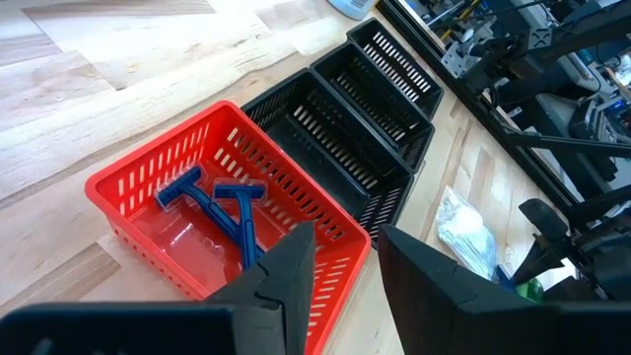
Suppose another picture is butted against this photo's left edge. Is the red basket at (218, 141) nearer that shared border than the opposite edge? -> yes
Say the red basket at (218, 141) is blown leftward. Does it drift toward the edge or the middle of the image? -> the edge
